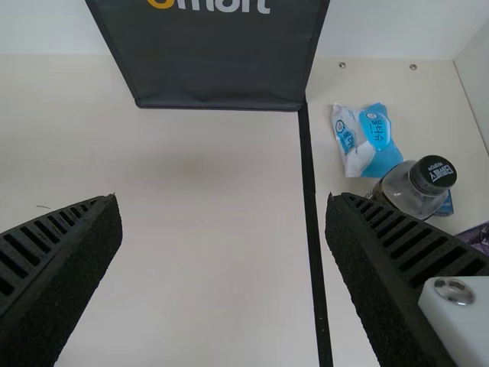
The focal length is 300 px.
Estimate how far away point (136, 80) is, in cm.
48.6
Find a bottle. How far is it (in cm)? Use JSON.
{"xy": [415, 187], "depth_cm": 31.8}
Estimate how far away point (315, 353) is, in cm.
38.0
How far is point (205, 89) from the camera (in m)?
0.500
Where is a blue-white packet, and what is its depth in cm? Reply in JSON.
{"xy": [369, 151], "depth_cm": 44.0}
